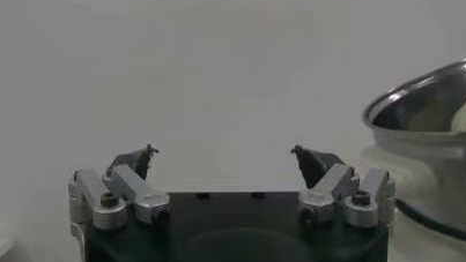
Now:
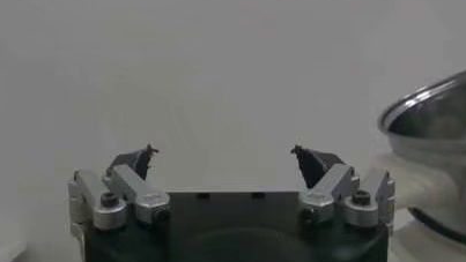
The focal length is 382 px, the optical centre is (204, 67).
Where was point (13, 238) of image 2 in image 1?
[1, 234]
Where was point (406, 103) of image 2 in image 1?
[390, 97]
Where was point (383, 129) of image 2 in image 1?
[367, 123]
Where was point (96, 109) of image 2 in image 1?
[85, 104]
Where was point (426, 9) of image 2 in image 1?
[412, 5]
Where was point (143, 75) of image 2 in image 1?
[132, 71]
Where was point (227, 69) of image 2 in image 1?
[216, 65]
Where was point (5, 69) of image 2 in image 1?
out of view
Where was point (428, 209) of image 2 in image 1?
[409, 200]
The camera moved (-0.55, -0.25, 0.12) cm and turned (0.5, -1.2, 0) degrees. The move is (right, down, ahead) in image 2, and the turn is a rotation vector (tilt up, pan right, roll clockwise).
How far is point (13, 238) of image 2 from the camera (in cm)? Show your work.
In image 1: (1, 234)
Lens distortion: small
Corrected for the turn = (1, 234) rotated by (-0.5, 1.2, 0) degrees = (10, 236)
Disparity in x = 10 − 13 = -3 px, too small to triangulate
Depth by eye ≈ 66.6 cm
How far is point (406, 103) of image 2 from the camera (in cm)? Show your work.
In image 1: (390, 97)
Lens distortion: small
Corrected for the turn = (390, 97) rotated by (-0.5, 1.2, 0) degrees = (400, 101)
Disparity in x = 400 − 406 = -6 px, too small to triangulate
Depth by eye ≈ 38.7 cm
